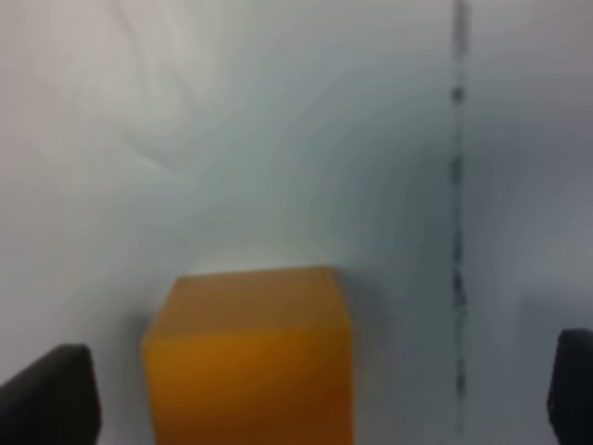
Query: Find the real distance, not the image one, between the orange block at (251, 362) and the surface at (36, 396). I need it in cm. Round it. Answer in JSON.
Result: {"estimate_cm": 4}
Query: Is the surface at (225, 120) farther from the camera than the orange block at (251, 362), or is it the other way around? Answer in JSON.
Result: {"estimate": "surface at (225, 120)"}
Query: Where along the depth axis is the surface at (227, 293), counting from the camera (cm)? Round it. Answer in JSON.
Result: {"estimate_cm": 14}
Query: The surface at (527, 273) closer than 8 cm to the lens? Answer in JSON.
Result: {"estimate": false}
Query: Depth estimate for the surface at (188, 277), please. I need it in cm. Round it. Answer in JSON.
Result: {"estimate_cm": 16}
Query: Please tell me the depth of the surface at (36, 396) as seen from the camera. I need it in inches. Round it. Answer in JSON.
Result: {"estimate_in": 4}
